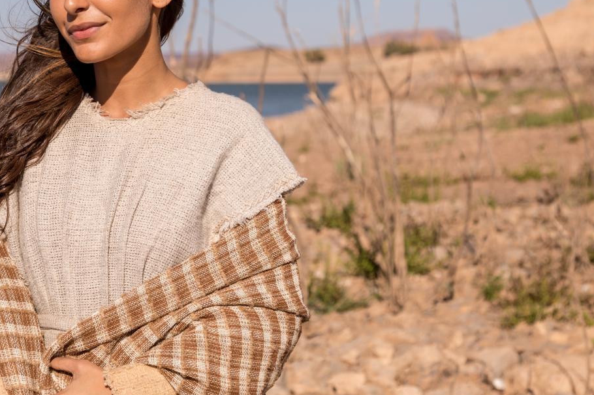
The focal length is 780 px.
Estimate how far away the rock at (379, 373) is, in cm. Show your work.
Edges: (363, 371), (395, 371)
Actual size ≈ 12.5 cm
Size in the image = 395 - 363 = 32 px
Distance = focal length × actual size / size in the image = 780 × 12.5 / 32 = 304.7 cm
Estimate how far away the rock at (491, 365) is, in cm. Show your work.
Edges: (483, 372), (513, 348)
Actual size ≈ 15.0 cm
Size in the image = √((513 - 483)² + (372 - 348)²) = 38 px
Distance = focal length × actual size / size in the image = 780 × 15.0 / 38 = 307.9 cm
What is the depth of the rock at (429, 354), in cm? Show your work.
Edges: (413, 356), (442, 356)
Actual size ≈ 11.6 cm
Size in the image = 442 - 413 = 29 px
Distance = focal length × actual size / size in the image = 780 × 11.6 / 29 = 312.0 cm
